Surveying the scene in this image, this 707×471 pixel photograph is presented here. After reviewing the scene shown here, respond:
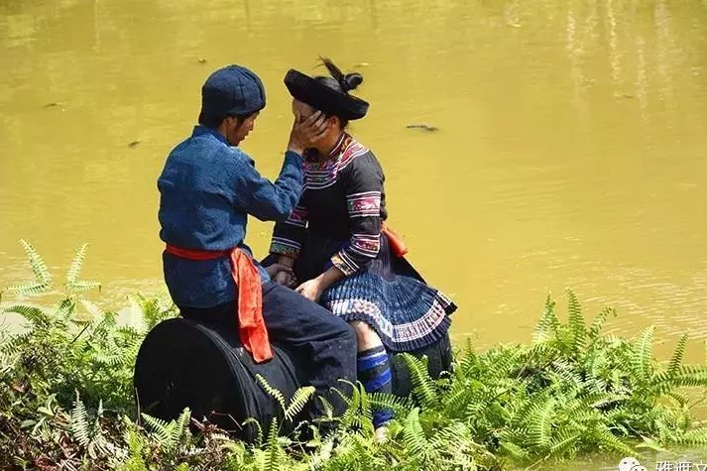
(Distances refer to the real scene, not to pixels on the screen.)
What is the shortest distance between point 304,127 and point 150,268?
14.1ft

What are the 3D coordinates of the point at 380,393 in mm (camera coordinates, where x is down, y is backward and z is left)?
(555, -8341, -94)

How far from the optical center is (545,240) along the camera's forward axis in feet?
41.5

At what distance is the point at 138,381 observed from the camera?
334 inches

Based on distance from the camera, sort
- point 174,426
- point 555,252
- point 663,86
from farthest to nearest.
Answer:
point 663,86 > point 555,252 > point 174,426

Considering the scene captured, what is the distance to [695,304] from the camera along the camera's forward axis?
10.9 m

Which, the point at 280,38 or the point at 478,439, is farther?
the point at 280,38

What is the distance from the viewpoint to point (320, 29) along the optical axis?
2309 cm

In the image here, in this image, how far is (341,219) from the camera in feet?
28.7

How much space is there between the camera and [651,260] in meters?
12.0

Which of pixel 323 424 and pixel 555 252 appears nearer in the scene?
pixel 323 424

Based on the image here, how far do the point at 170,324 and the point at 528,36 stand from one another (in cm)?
1335

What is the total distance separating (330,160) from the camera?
28.1 feet

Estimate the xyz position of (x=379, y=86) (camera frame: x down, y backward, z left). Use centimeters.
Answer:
(-117, -1869, -20)

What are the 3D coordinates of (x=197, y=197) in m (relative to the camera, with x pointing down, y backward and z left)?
(-0.12, -7.79, 0.51)

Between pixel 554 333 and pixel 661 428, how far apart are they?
1.32 meters

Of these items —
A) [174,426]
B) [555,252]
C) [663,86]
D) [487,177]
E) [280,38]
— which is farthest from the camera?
[280,38]

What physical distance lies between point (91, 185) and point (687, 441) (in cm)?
764

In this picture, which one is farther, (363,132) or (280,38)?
(280,38)

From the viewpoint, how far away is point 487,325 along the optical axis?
10785 mm

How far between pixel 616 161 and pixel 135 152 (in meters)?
3.58

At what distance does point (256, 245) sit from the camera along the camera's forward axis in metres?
12.9

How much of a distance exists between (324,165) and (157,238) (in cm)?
497
